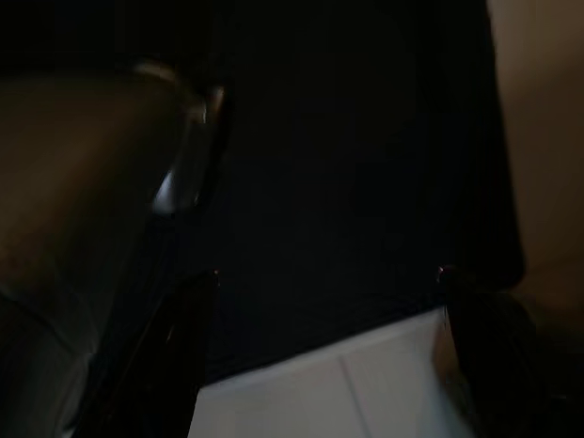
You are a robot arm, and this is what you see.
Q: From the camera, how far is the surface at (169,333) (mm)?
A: It's 79 millimeters away.
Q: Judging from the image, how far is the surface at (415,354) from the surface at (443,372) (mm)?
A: I'd say 76 millimeters.
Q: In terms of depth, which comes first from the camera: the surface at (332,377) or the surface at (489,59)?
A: The surface at (489,59), I think.
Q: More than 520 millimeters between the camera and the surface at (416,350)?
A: yes
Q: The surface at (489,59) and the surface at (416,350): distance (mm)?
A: approx 512 millimeters
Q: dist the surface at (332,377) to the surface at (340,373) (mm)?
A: Looks like 17 millimeters.
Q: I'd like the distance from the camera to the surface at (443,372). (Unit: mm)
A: 735 millimeters, roughly.
